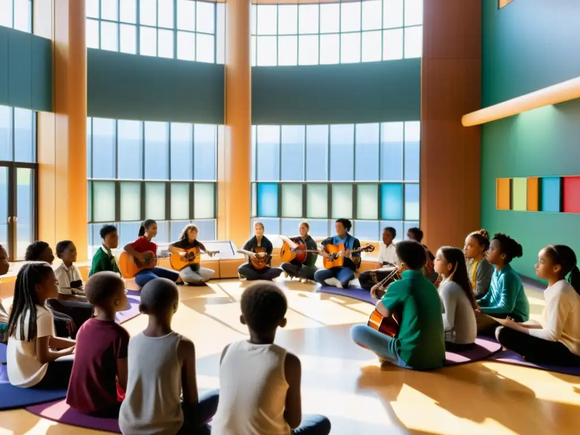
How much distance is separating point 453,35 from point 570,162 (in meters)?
4.22

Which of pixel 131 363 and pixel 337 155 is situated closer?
pixel 131 363

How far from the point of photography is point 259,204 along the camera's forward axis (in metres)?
13.2

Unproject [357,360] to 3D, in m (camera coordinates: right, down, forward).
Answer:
(0.64, 1.35, 5.04)

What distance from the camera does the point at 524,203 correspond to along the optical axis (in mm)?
9352

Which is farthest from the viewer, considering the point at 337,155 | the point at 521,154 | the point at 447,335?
the point at 337,155

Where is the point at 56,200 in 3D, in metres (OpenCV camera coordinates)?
(-4.39, -0.31, 10.01)

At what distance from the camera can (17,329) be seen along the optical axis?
356 centimetres

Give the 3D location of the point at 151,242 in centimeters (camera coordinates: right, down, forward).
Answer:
(-222, 40, 855)

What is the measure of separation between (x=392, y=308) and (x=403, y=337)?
302 mm

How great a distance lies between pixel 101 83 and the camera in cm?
1099

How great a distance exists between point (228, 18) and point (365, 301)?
732 centimetres

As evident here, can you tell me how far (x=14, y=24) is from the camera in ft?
31.9

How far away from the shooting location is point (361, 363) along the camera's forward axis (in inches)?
195

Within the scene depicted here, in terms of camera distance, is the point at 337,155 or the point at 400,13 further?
the point at 337,155

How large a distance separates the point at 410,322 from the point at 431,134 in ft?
24.2

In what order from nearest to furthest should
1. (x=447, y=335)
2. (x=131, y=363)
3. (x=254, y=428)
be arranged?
(x=254, y=428) < (x=131, y=363) < (x=447, y=335)

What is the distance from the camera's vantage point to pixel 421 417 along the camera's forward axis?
3.69 m

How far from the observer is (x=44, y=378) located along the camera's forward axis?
13.1ft

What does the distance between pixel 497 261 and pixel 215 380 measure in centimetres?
305

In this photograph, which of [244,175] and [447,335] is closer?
[447,335]

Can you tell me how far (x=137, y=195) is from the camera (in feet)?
38.6

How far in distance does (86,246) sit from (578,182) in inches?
336
